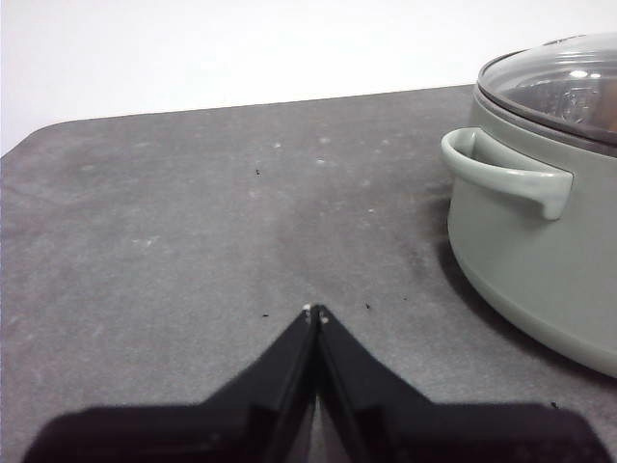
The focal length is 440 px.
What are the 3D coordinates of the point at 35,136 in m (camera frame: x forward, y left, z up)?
(0.664, 0.423, 0.144)

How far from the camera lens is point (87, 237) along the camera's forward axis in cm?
40.9

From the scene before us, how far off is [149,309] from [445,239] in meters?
0.245

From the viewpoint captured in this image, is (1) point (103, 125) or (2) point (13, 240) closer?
(2) point (13, 240)

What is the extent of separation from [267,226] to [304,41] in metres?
0.427

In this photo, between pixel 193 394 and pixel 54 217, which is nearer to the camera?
pixel 193 394

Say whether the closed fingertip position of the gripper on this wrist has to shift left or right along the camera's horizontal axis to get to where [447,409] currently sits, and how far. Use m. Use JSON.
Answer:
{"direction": "right", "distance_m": 0.017}

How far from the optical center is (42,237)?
0.412 meters

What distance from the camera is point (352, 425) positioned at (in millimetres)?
75

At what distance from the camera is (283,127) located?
2.108ft

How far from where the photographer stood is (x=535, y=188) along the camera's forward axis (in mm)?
209

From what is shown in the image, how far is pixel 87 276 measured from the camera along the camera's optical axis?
1.177 ft

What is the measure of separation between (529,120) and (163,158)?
45.9 cm

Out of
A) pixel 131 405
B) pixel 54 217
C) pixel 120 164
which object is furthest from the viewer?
pixel 120 164

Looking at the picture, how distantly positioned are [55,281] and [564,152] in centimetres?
36.7

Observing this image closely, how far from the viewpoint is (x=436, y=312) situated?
0.305 metres

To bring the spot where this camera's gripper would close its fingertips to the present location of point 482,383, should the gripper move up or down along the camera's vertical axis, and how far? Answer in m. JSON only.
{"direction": "down", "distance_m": 0.061}

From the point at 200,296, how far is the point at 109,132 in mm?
448

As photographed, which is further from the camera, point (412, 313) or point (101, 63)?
point (101, 63)

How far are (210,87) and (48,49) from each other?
0.791 feet

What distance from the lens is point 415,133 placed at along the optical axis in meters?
0.588

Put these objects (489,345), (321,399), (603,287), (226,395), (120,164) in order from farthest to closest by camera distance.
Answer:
(120,164) → (489,345) → (603,287) → (321,399) → (226,395)

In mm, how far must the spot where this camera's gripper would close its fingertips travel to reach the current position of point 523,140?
157

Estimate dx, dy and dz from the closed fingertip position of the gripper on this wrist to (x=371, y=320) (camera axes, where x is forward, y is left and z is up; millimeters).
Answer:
(169, -39, -34)

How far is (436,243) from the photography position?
0.373m

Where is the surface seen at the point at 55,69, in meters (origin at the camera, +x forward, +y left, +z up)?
(0.678, 0.401, 0.250)

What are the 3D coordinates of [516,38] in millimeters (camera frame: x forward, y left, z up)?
(762, -347, 336)
